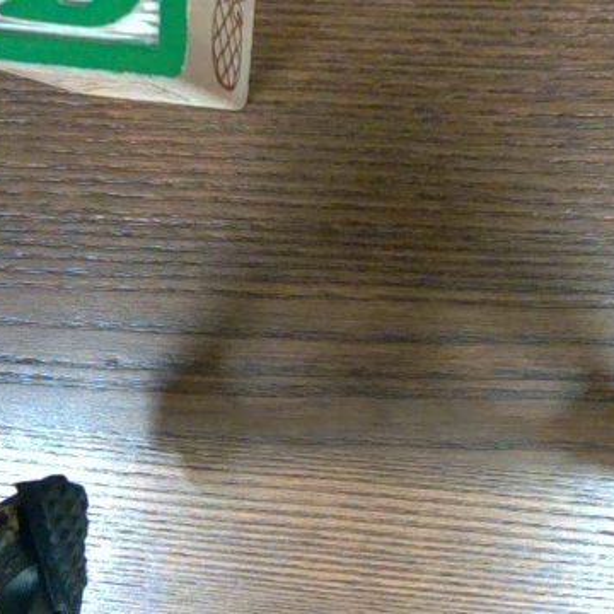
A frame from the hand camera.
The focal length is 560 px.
The lateral correction needed for the block at pixel x=140, y=50 is to the left.
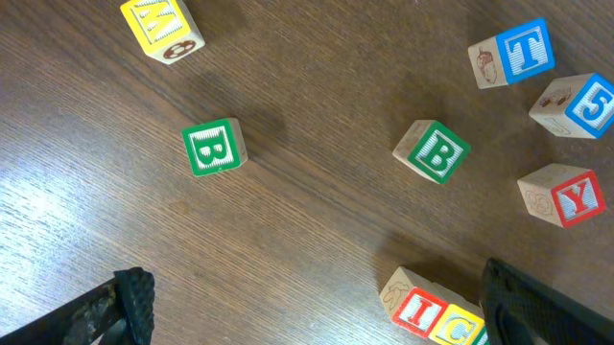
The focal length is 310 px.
The lateral correction needed for the block at pixel x=512, y=57 is to the right.
